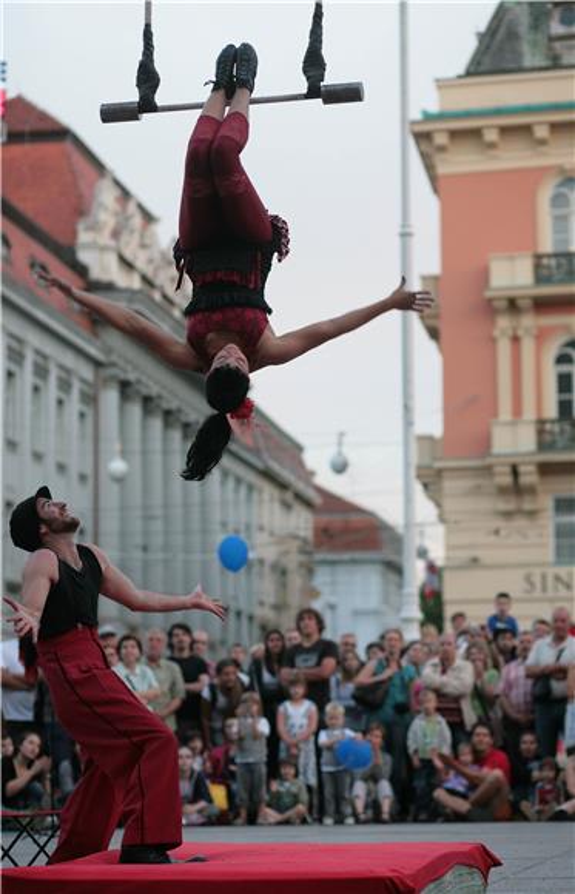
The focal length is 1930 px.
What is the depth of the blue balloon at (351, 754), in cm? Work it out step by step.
Opposite edges: (334, 754), (373, 754)
Physical span ≈ 36.8 cm
Span in the image = 373 − 334 = 39 px
Depth = focal length × physical span ÷ span in the image = 1930 × 36.8 ÷ 39 = 1821.1 cm
